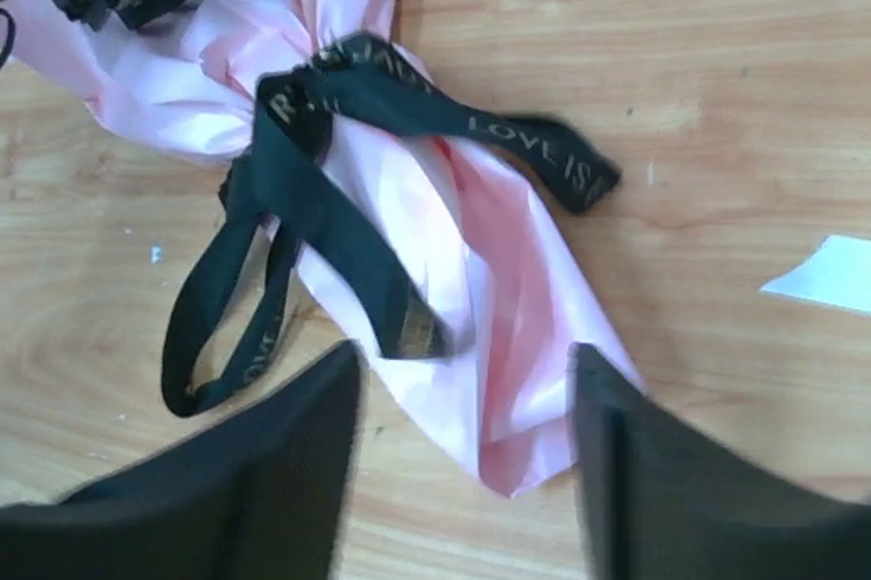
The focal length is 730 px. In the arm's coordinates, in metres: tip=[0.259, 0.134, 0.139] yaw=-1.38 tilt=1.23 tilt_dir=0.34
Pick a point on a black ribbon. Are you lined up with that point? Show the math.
Black ribbon: pixel (362, 84)
Spot straight below the gripper: (618, 426)
Gap right in the image ~ -0.066 m
Gap up in the image ~ 0.113 m
Image right, in the arm's axes = (cos(yaw), sin(yaw)) = (cos(-1.38), sin(-1.38)) = (0.190, -0.982)
Image up, in the arm's axes = (-sin(yaw), cos(yaw)) = (0.982, 0.190)
Move = gap right * image right + gap up * image up = -0.066 * (0.190, -0.982) + 0.113 * (0.982, 0.190) = (0.098, 0.086) m
Target = tip + move = (0.259, 0.134) + (0.098, 0.086) = (0.357, 0.220) m
Length of the move = sqrt(0.098**2 + 0.086**2) = 0.130 m
Lined up (within 0.02 m)? 0.130 >= 0.02, so no
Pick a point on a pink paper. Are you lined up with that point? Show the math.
Pink paper: pixel (163, 78)
Spot straight below the gripper: (618, 426)
Gap right in the image ~ -0.193 m
Gap up in the image ~ 0.164 m
Image right, in the arm's axes = (cos(yaw), sin(yaw)) = (cos(-1.38), sin(-1.38)) = (0.190, -0.982)
Image up, in the arm's axes = (-sin(yaw), cos(yaw)) = (0.982, 0.190)
Move = gap right * image right + gap up * image up = -0.193 * (0.190, -0.982) + 0.164 * (0.982, 0.190) = (0.124, 0.221) m
Target = tip + move = (0.259, 0.134) + (0.124, 0.221) = (0.383, 0.355) m
Length of the move = sqrt(0.124**2 + 0.221**2) = 0.253 m
Lined up (within 0.02 m)? 0.253 >= 0.02, so no
